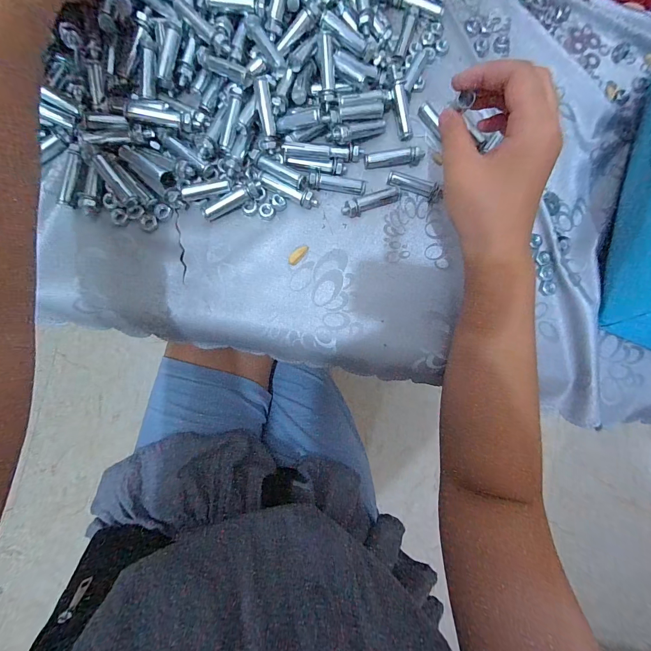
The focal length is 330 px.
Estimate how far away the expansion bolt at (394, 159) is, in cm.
29.5
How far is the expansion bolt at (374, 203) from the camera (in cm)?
29.1
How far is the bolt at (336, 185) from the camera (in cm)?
29.0
